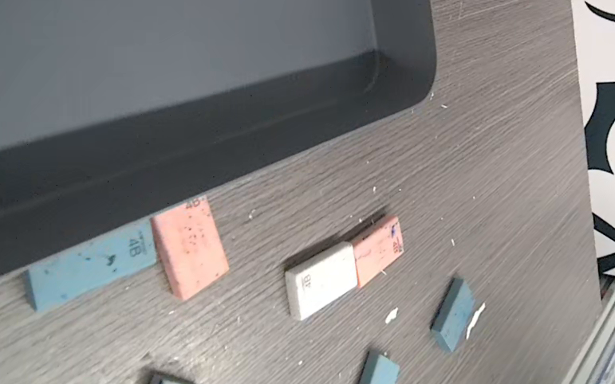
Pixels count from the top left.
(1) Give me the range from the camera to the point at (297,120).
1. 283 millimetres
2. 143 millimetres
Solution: 1.
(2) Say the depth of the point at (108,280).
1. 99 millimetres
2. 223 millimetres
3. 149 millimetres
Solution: 2.
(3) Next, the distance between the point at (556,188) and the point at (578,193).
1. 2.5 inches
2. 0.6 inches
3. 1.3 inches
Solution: 1.
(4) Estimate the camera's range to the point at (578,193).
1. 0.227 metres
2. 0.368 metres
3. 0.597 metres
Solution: 3.
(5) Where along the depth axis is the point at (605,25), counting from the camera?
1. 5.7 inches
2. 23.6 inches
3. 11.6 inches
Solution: 2.
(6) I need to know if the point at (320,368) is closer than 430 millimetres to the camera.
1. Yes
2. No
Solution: 1.
